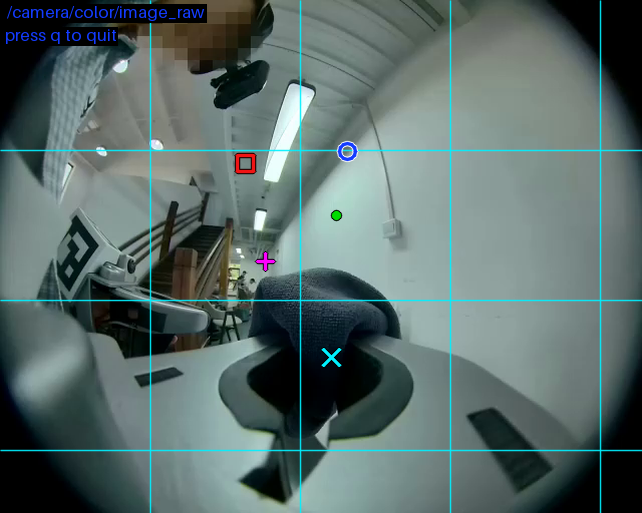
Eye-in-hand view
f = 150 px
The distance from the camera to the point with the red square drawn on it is one hundred seventy-seven centimetres.
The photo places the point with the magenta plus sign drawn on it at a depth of four hundred fifty-three centimetres.
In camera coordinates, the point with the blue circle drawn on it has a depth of one hundred twenty-one centimetres.
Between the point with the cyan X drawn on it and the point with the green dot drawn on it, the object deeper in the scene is the point with the green dot drawn on it.
